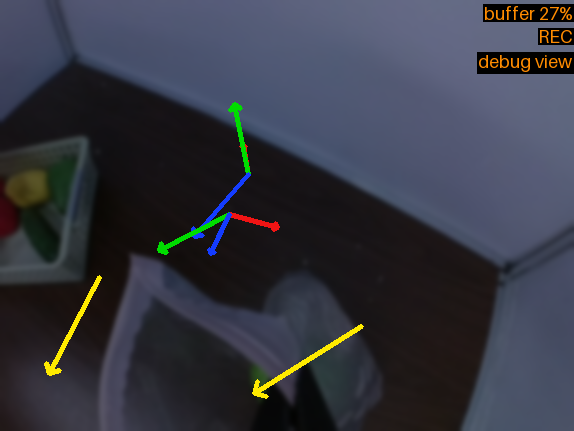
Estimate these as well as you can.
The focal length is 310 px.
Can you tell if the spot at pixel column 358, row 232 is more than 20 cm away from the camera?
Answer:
yes
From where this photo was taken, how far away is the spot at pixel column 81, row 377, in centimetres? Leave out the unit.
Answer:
29.3
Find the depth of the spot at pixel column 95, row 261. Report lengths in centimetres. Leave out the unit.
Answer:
37.3
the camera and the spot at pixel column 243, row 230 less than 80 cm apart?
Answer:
yes
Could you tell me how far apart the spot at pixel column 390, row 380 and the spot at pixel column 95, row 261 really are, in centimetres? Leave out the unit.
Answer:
44.3
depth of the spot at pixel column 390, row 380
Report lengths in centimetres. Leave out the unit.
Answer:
35.1
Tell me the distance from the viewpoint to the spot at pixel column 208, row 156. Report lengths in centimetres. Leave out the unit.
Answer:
48.6
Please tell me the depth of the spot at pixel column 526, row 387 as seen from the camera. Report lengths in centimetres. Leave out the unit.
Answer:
30.0
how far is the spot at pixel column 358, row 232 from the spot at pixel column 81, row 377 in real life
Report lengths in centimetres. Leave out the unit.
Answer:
45.1
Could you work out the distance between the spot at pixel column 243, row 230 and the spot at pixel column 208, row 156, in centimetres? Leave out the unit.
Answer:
14.7
